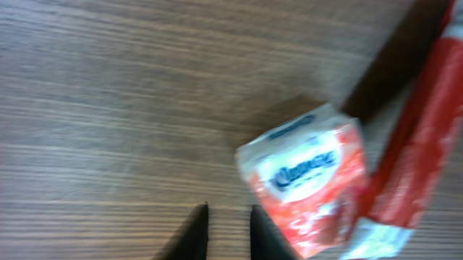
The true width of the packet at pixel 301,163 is 0.05 m.
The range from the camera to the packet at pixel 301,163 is 0.10 m.
